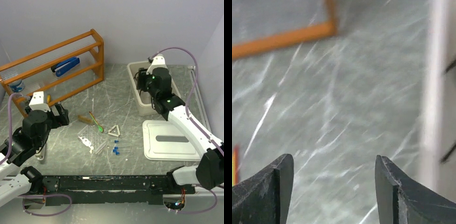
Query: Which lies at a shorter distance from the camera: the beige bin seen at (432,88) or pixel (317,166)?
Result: The beige bin seen at (432,88).
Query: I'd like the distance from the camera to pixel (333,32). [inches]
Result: 17.1 in.
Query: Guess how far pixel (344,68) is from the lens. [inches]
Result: 17.1 in.
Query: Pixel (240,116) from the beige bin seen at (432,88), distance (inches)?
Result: 11.3 in.
